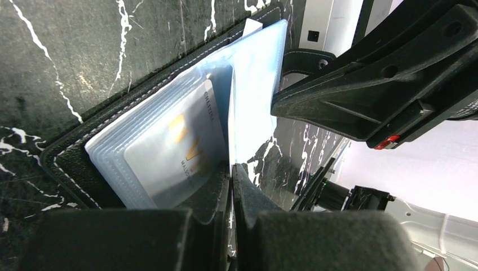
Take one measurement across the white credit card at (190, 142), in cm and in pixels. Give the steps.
Physical span ~ 5.1 cm
Endpoints: (142, 184), (219, 118)
Span in the image = sqrt((219 - 142)**2 + (184 - 118)**2) = 101 px
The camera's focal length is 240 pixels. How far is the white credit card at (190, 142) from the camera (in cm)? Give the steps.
Distance = focal length * physical span / span in the image = 240 * 5.1 / 101 = 12.1 cm
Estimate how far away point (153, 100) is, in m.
0.103
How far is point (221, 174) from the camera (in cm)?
12.0
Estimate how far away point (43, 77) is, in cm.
7.4
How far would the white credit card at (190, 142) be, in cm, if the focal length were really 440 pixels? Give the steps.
Distance = focal length * physical span / span in the image = 440 * 5.1 / 101 = 22.2 cm
